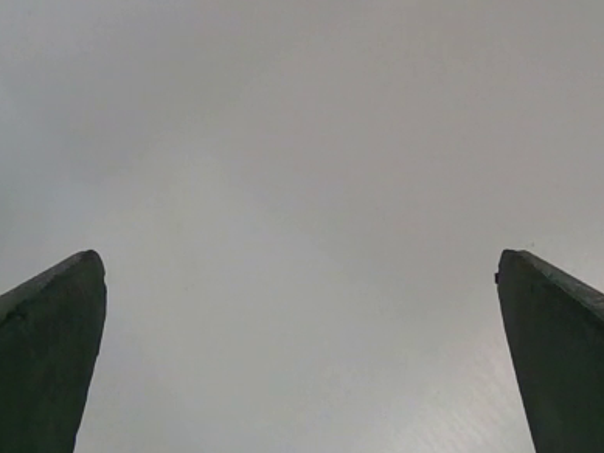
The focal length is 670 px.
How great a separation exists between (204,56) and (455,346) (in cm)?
19.5

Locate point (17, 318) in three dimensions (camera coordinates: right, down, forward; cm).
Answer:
(-4.4, 1.4, 10.6)

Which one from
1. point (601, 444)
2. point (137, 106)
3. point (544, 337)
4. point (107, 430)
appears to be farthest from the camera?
point (137, 106)

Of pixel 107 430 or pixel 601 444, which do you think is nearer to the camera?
pixel 601 444

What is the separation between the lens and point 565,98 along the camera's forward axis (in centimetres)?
37.8

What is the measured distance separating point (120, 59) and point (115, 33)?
1.4 cm

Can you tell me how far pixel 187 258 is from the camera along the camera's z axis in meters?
0.320

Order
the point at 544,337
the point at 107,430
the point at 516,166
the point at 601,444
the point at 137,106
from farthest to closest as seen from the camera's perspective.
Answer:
the point at 516,166
the point at 137,106
the point at 107,430
the point at 544,337
the point at 601,444

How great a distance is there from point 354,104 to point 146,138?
0.108 m

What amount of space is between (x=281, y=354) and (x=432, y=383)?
0.078 metres

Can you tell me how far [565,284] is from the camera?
4.67 inches

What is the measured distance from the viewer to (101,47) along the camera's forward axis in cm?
32.5

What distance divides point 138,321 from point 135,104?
10.4cm

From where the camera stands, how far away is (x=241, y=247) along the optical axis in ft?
1.072

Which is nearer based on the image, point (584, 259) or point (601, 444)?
point (601, 444)

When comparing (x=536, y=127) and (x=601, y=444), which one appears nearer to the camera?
(x=601, y=444)

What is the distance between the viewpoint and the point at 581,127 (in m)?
0.378

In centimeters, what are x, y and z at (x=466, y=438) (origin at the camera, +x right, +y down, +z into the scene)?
(8.2, 10.5, 33.9)

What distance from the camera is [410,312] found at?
1.119ft

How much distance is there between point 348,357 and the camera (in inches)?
13.03

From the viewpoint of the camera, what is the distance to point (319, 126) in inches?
13.53

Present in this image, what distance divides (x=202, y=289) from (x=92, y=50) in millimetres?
128

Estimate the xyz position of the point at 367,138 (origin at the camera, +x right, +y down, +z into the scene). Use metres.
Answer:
(0.034, -0.046, 0.349)
